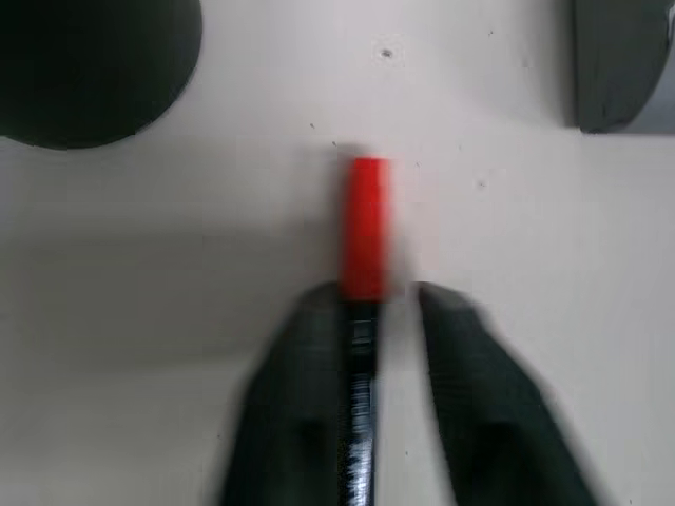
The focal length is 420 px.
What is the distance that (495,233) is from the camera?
11.2 centimetres

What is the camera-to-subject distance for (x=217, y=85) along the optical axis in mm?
99

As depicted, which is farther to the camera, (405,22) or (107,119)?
(405,22)

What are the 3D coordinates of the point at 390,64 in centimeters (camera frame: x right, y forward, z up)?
(1.4, 10.7, 5.0)

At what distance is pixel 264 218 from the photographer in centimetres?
10.1

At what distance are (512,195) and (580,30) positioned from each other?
0.163 ft

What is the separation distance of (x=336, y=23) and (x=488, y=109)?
46mm

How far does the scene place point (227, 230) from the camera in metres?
0.099

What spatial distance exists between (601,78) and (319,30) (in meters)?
0.075

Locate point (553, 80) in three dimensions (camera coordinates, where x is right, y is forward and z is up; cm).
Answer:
(6.0, 11.4, 4.9)

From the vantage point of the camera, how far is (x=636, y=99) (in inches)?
3.87

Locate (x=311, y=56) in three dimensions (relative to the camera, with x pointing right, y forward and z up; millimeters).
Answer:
(-6, 103, 50)

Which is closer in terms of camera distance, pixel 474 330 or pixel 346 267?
pixel 474 330

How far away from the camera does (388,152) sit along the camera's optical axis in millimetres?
106

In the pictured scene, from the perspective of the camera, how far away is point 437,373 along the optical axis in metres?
0.079

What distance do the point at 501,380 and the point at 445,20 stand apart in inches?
3.68

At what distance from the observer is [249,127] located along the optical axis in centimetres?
10.0

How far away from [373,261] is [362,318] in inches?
0.54

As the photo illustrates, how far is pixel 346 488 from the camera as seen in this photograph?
0.291 ft

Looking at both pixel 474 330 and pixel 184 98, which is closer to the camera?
pixel 474 330

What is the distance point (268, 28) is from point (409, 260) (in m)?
0.068
